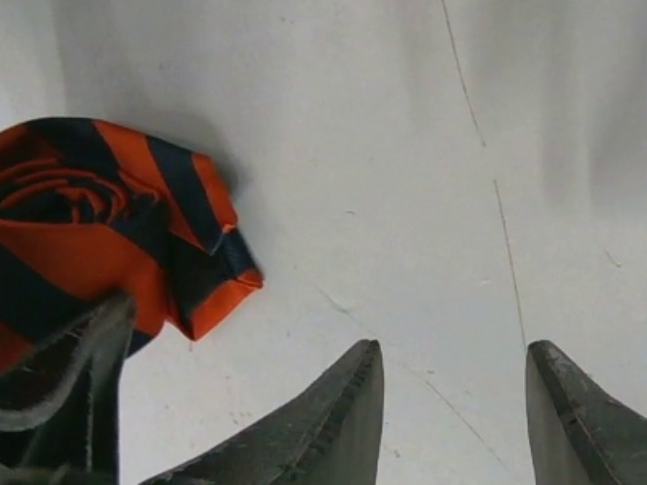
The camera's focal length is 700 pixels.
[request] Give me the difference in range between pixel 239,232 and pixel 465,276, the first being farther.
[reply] How much farther pixel 239,232 is than pixel 465,276 from the camera: 57 mm.
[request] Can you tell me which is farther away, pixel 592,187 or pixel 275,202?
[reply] Of pixel 592,187 and pixel 275,202, the more distant from the viewpoint is pixel 275,202.
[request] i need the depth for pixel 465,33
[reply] The depth of pixel 465,33 is 167 mm.
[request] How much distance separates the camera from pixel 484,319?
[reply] Seen from the camera, pixel 484,319 lies at a depth of 185 mm.
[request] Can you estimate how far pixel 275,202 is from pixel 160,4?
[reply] The distance of pixel 160,4 from pixel 275,202 is about 74 mm.
